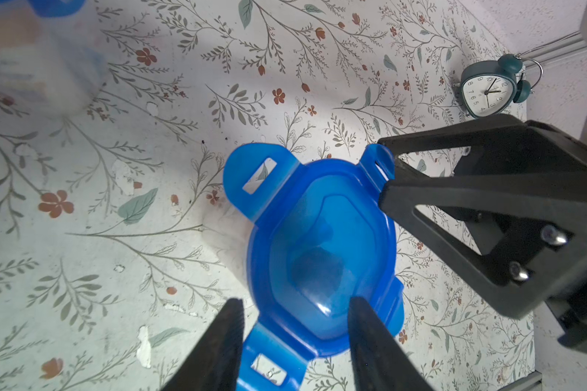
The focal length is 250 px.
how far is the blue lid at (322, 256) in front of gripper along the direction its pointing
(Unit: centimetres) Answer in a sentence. Looking down the gripper's axis, the fingertips are behind the blue lid at (322, 256) by 2.9 cm.
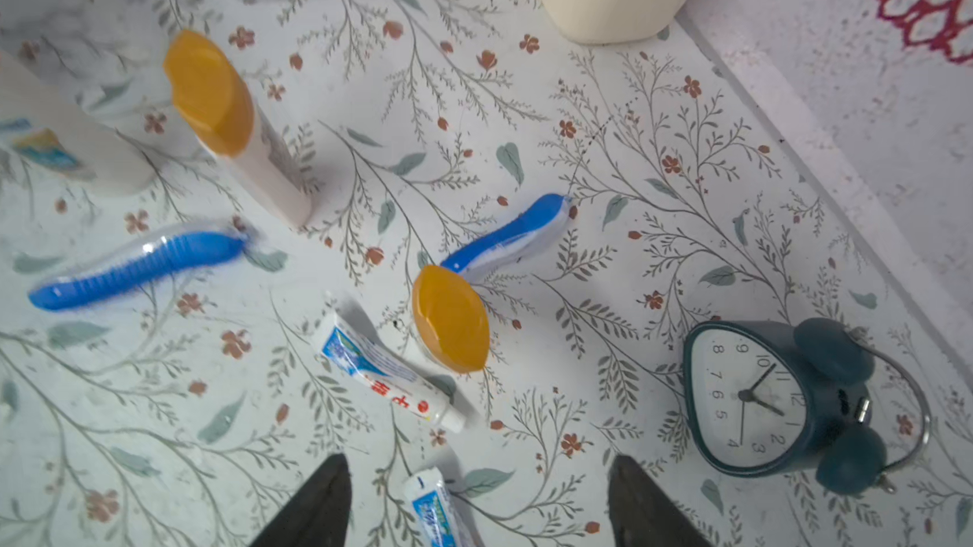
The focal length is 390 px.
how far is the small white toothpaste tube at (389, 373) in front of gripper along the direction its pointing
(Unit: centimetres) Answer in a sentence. Looking down the gripper's axis, the fingertips are behind the small white toothpaste tube at (389, 373) by 11.9 cm.
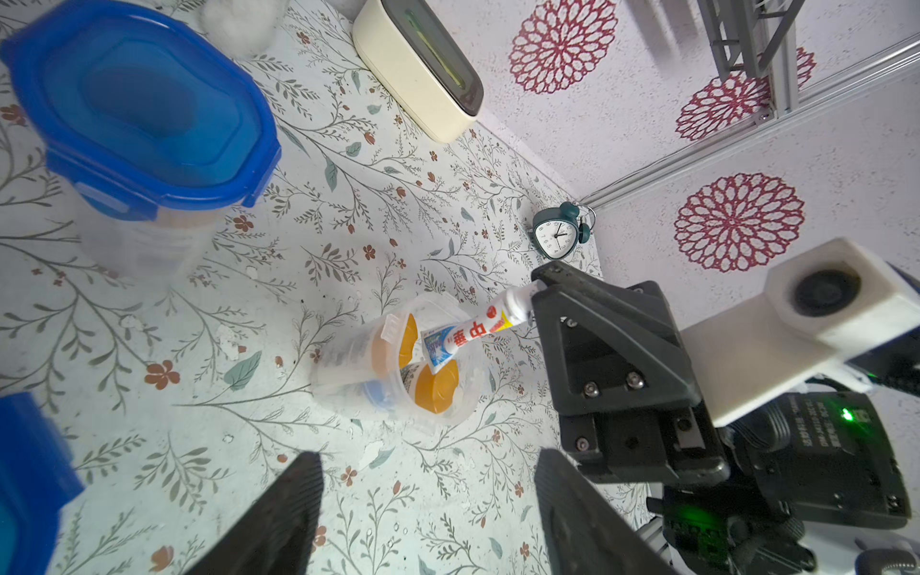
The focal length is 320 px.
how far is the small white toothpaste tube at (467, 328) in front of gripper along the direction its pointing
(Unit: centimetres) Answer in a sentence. Looking down the gripper's axis, the fingertips are behind the small white toothpaste tube at (467, 328) by 8.7 cm.
